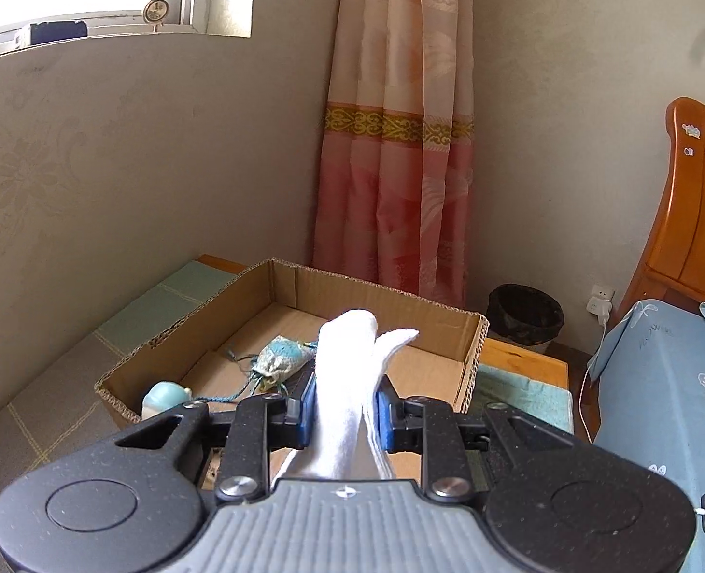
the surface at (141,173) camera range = 40.2 cm
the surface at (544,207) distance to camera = 99.5 cm
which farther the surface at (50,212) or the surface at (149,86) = The surface at (149,86)
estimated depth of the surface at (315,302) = 41.0 cm
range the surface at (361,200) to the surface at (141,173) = 49.9 cm
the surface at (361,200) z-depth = 80.0 cm
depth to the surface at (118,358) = 34.4 cm
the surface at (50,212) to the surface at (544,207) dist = 118.4 cm
